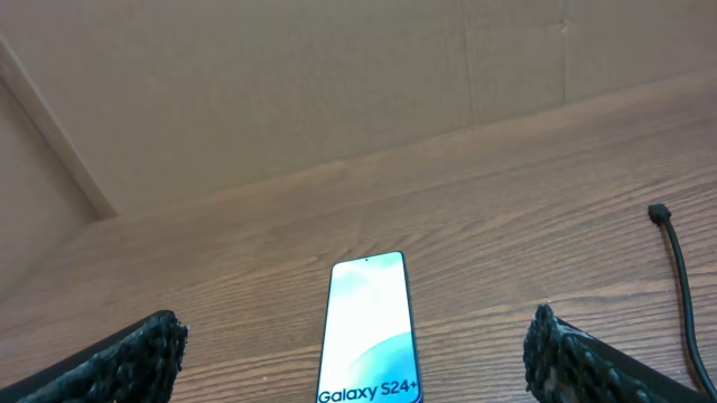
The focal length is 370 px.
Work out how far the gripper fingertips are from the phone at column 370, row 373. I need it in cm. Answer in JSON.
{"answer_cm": 18.6}
